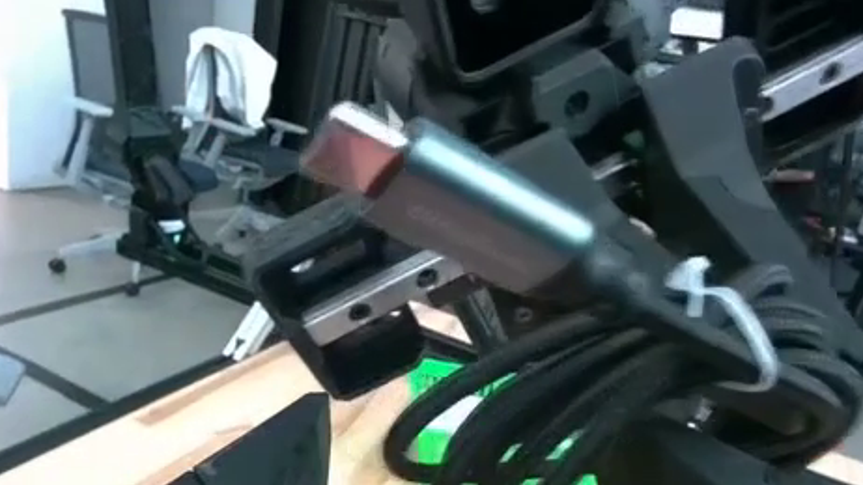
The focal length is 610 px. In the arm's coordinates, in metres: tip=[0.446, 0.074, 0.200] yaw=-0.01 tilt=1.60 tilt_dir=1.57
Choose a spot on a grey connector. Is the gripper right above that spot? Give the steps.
Grey connector: at (495, 200)
Where the gripper would land: below the picture
Offset right in the picture ~ -0.008 m
Offset up in the picture ~ -0.017 m (measured parallel to the ground, though from here the point appears above the landing spot)
Picture right, in the arm's axes = (cos(yaw), sin(yaw)) = (cos(-0.01), sin(-0.01)) = (1.000, -0.010)
Picture up, in the arm's axes = (-sin(yaw), cos(yaw)) = (0.010, 1.000)
Move = offset right * picture right + offset up * picture up = -0.008 * (1.000, -0.010) + (-0.017) * (0.010, 1.000) = (-0.008, -0.017) m
New position = tip + move = (0.446, 0.074) + (-0.008, -0.017) = (0.438, 0.057) m
Length of the move = sqrt((-0.008)**2 + (-0.017)**2) = 0.019 m
Lined up (within 0.02 m)? 0.019 < 0.02, so yes
